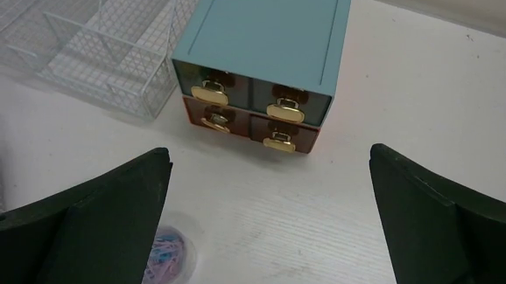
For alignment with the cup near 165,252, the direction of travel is left.
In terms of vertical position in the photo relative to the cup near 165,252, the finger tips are further up.
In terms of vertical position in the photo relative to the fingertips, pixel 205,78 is further up.
